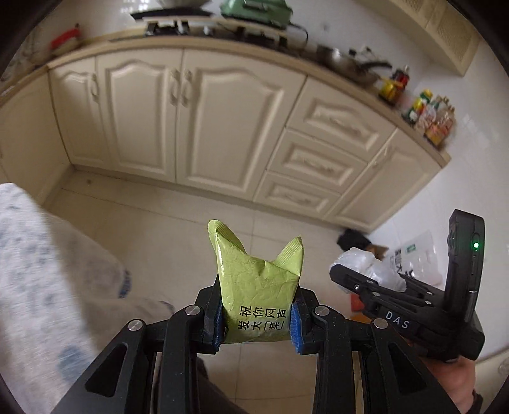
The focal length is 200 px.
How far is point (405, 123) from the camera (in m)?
0.524
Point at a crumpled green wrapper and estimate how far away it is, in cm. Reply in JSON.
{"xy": [258, 280], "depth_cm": 8.6}
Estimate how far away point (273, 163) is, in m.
0.788
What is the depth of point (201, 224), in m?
0.918
